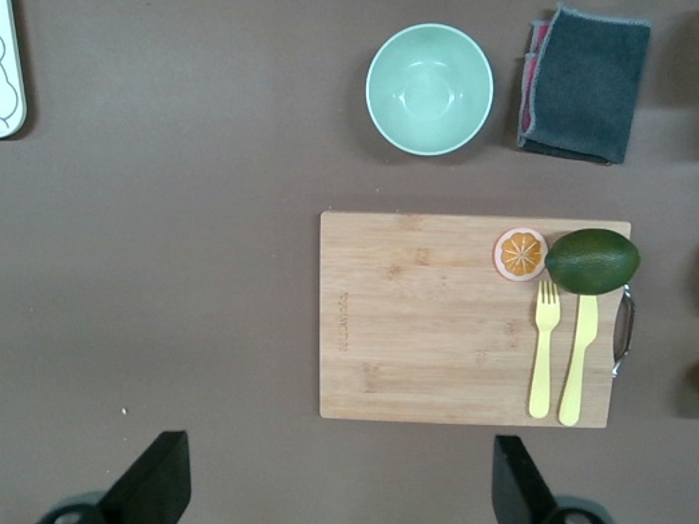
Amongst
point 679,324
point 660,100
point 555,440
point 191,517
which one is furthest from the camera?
point 191,517

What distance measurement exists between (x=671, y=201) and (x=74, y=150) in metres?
0.649

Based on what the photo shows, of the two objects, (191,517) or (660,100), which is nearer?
(660,100)

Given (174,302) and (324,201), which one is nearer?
(324,201)

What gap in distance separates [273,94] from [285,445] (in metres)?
0.404

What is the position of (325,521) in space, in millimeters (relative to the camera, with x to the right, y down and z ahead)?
(-29, 321, 640)

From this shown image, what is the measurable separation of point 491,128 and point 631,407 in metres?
0.356

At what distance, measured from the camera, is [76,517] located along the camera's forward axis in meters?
0.112

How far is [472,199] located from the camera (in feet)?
1.797

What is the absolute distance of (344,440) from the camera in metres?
0.616

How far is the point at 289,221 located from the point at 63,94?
0.277 meters

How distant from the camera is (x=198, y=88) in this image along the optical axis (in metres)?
0.554

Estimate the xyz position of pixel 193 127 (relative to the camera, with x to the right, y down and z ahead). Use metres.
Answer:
(-0.167, -0.144, 0.563)

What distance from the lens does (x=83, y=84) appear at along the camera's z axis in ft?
1.856

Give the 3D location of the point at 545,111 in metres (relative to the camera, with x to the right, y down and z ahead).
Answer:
(0.193, -0.148, 0.494)

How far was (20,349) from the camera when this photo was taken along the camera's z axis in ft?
2.072

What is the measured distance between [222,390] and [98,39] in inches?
16.08

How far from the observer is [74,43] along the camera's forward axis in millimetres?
558

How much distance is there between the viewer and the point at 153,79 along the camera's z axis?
557 mm

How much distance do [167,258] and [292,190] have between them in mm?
163

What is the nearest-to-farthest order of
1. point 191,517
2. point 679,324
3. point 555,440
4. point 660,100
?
point 660,100 → point 679,324 → point 555,440 → point 191,517

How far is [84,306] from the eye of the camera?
615 mm
